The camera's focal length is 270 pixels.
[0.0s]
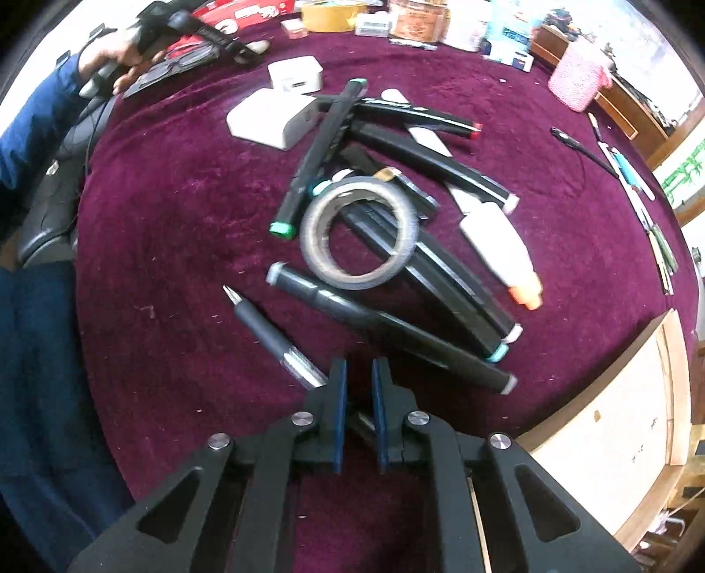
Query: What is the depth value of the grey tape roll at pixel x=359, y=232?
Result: About 14.8 centimetres from the camera.
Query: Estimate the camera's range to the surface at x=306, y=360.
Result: 13.4 centimetres, roughly.
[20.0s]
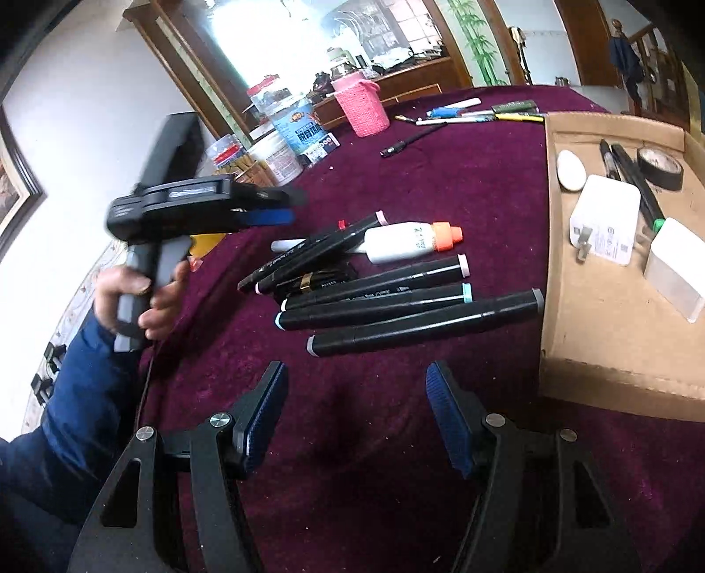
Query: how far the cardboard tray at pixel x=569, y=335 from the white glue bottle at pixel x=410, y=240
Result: 12.2 centimetres
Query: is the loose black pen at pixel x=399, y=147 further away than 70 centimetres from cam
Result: No.
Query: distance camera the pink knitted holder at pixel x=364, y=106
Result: Its depth is about 44.2 centimetres.
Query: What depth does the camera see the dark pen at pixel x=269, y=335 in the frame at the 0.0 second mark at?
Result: 13.4 centimetres from the camera.
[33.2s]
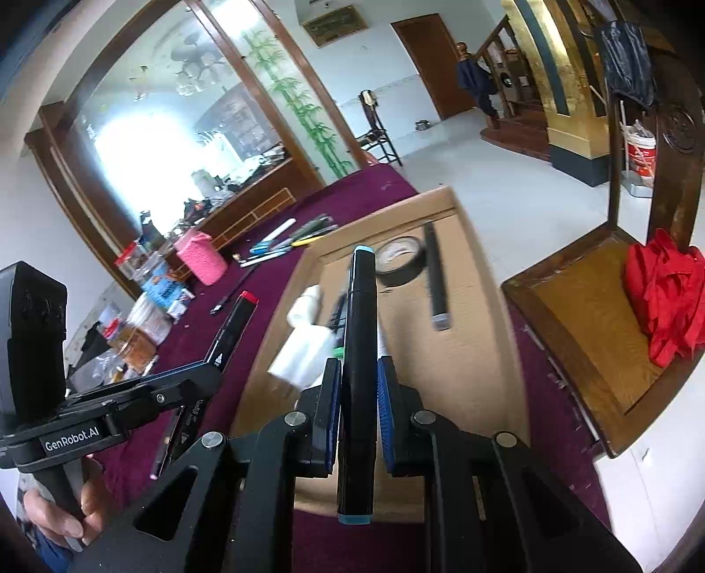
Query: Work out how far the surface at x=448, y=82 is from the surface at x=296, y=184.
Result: ~417.0 centimetres
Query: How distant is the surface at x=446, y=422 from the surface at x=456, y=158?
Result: Roughly 292.7 centimetres.
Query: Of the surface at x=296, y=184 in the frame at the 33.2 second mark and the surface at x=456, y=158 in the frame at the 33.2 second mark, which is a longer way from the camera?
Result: The surface at x=456, y=158 in the frame at the 33.2 second mark, by depth.
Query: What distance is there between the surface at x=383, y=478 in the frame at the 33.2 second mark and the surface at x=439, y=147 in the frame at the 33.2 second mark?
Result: Looks like 343.5 centimetres.
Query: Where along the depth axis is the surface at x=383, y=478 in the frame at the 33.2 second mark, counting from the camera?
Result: 14.1 centimetres from the camera.
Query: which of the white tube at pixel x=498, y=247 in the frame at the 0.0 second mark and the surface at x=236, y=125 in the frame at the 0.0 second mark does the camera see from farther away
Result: the surface at x=236, y=125 in the frame at the 0.0 second mark
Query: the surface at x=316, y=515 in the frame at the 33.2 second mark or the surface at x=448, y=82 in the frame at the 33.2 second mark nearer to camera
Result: The surface at x=316, y=515 in the frame at the 33.2 second mark is closer.
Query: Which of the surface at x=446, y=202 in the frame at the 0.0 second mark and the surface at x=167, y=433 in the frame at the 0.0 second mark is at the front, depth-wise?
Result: The closer one is the surface at x=167, y=433 in the frame at the 0.0 second mark.
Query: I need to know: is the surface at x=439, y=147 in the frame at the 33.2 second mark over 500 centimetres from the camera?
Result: No.
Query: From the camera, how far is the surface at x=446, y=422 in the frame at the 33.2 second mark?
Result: It's roughly 7.5 centimetres from the lens.
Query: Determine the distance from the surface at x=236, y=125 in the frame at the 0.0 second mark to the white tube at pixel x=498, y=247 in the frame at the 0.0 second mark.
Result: approx 21.0 centimetres
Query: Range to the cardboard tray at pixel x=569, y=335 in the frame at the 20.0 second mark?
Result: Its depth is about 10.6 centimetres.
